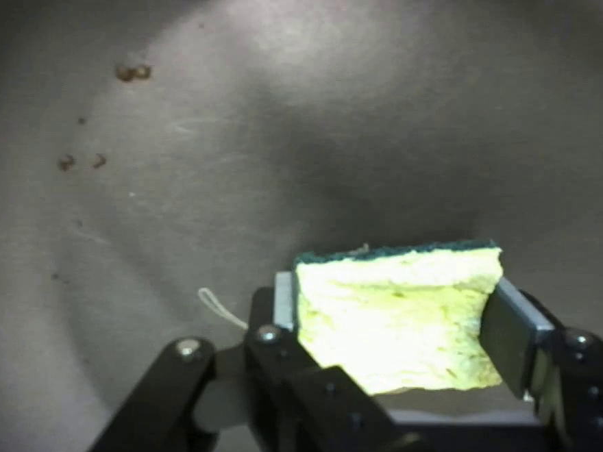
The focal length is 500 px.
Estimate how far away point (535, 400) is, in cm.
13.3
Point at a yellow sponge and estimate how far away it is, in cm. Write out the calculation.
Position in the image: (401, 316)
Edges: (397, 247), (403, 391)
Size in the image = √((403 − 397)² + (391 − 247)²) = 144 px
True size ≈ 4.6 cm
Distance from the camera = focal length × true size / size in the image = 500 × 4.6 / 144 = 16.0 cm
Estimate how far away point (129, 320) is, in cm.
18.8
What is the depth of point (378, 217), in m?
0.164
